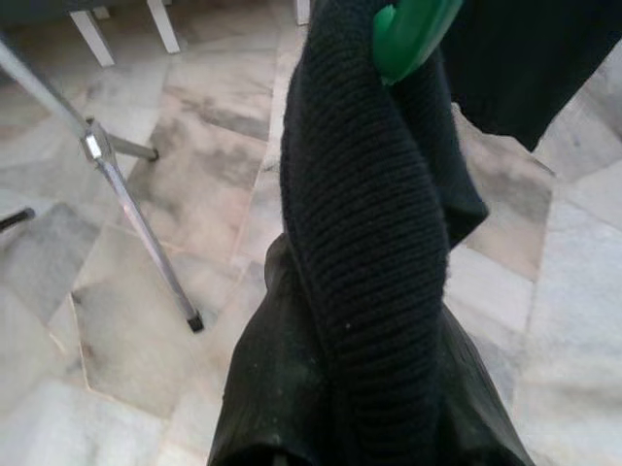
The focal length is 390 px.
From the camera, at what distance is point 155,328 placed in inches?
28.62

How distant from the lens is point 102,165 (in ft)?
1.880

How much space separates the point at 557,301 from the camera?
0.731m

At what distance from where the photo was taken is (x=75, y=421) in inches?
26.14

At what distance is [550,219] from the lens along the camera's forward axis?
2.662 feet

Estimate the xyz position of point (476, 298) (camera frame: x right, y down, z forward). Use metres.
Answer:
(0.318, 0.114, 0.736)

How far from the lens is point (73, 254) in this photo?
2.652ft

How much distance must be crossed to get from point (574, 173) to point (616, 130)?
0.179 metres

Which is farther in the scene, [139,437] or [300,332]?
[139,437]

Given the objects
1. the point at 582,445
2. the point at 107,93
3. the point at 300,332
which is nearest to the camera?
the point at 300,332

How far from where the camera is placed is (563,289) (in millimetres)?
742

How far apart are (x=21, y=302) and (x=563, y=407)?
101.8cm

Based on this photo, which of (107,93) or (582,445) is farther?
(107,93)

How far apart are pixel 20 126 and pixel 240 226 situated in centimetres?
65.9

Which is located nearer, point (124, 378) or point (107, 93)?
point (124, 378)

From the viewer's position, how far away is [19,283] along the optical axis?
787 mm

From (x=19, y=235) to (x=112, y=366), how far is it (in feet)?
1.269

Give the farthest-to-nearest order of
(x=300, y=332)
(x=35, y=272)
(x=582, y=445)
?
(x=35, y=272) > (x=582, y=445) > (x=300, y=332)

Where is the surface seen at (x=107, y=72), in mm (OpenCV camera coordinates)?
(-553, -456, 1052)

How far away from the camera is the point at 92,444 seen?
648 millimetres

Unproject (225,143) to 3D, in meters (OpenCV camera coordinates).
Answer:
(-0.200, -0.227, 0.924)

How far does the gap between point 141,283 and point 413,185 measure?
800 mm

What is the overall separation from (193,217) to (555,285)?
741mm
